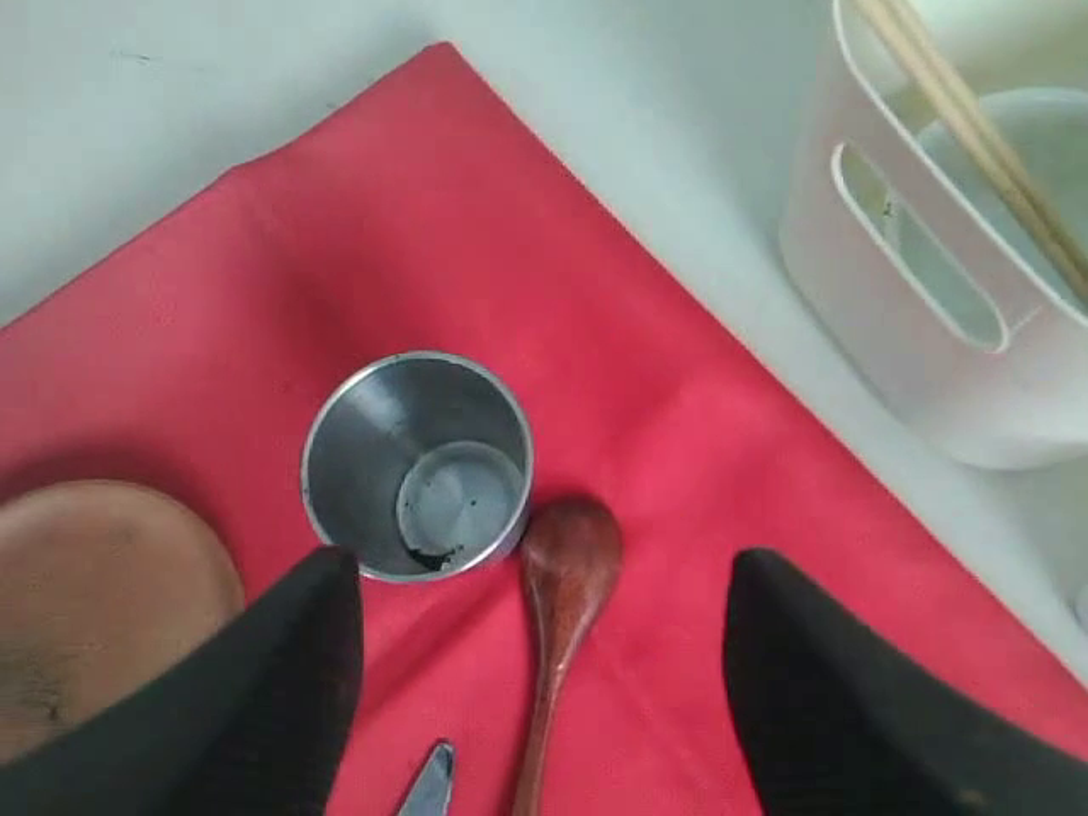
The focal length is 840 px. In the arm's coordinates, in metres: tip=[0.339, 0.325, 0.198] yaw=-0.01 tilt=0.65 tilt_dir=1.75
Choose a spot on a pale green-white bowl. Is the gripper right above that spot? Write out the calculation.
Pale green-white bowl: pixel (1037, 138)
Spot straight below the gripper: (606, 617)
Error right in the image ≈ 0.171 m
Error up in the image ≈ 0.185 m
Image right, in the arm's axes = (cos(yaw), sin(yaw)) = (cos(-0.01), sin(-0.01)) = (1.000, -0.010)
Image up, in the arm's axes = (-sin(yaw), cos(yaw)) = (0.010, 1.000)
Move = error right * image right + error up * image up = 0.171 * (1.000, -0.010) + 0.185 * (0.010, 1.000) = (0.173, 0.183) m
New position = tip + move = (0.339, 0.325) + (0.173, 0.183) = (0.512, 0.508) m
Length of the move = sqrt(0.173^2 + 0.183^2) = 0.252 m
Lined up (within 0.02 m)? 0.252 >= 0.02, so no
